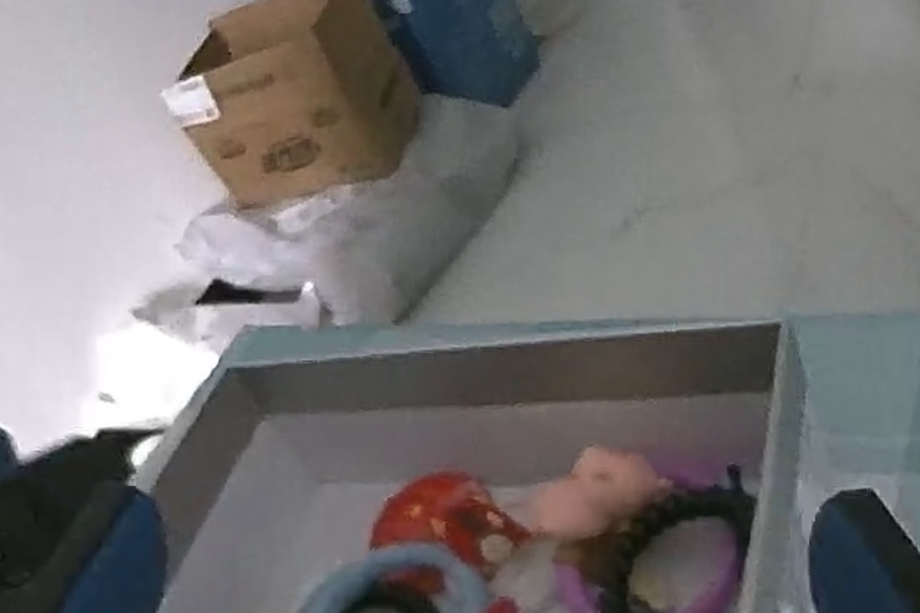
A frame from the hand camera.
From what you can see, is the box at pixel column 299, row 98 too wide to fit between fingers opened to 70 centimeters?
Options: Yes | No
No
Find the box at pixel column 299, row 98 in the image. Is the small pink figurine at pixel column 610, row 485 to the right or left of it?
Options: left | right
right
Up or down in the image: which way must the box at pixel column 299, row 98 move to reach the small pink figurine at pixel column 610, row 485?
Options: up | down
down
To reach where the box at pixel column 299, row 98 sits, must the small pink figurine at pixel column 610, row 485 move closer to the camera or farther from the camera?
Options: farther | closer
farther
